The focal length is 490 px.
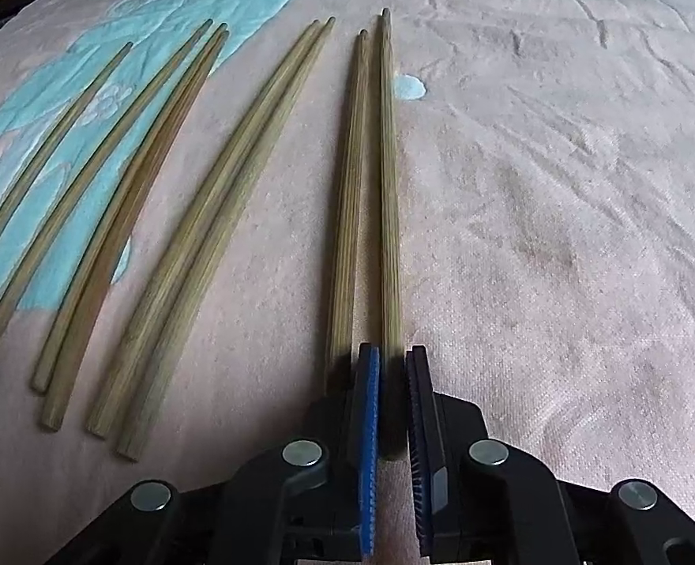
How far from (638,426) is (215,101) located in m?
0.220

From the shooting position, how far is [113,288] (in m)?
0.160

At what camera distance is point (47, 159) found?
219 mm

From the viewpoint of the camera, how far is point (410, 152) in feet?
0.584

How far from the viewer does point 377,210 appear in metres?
0.163

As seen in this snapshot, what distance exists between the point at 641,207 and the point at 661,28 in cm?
16.5

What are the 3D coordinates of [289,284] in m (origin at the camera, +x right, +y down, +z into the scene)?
(-0.018, 0.001, 0.152)

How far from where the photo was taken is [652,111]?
0.580ft

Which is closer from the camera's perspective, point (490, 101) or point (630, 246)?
point (630, 246)

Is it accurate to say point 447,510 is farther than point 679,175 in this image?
No

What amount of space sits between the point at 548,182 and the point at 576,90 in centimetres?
6.7

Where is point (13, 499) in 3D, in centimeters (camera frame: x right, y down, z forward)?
(-10.8, 7.1, 11.8)

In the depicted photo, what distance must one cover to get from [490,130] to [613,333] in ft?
0.313

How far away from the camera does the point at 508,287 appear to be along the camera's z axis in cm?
13.9

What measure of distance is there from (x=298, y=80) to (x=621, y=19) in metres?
0.197

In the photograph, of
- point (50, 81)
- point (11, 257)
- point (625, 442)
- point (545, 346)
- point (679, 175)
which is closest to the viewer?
point (625, 442)

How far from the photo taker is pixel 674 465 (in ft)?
0.325

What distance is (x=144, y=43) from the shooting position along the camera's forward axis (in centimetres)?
28.0

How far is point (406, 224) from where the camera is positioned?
0.159 metres

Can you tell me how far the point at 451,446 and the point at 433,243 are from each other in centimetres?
8.4

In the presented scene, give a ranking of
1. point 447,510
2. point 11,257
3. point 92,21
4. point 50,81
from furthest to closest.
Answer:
point 92,21, point 50,81, point 11,257, point 447,510

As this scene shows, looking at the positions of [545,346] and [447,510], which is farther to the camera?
[545,346]

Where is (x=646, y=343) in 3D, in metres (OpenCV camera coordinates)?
(0.085, 0.019, 0.121)
